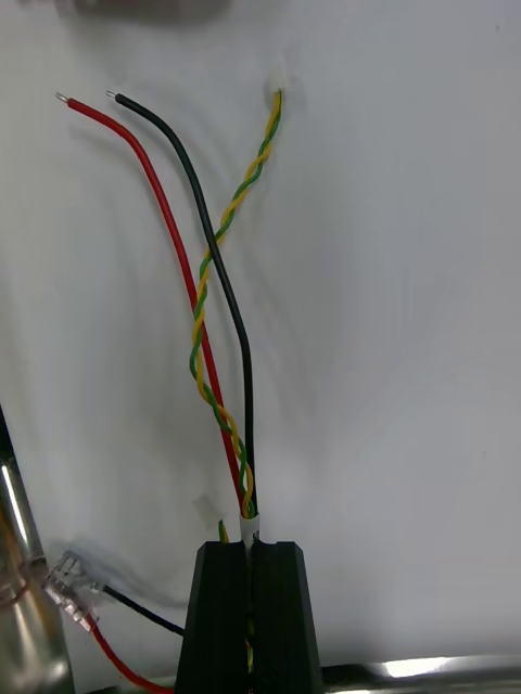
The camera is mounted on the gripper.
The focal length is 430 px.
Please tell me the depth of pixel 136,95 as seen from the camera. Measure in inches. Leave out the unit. 3.8
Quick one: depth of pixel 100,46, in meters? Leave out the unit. 0.093
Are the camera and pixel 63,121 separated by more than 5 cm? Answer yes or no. Yes.
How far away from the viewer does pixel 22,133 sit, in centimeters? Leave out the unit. 9.8
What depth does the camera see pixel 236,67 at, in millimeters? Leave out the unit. 94
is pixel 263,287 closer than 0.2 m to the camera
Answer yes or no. Yes.
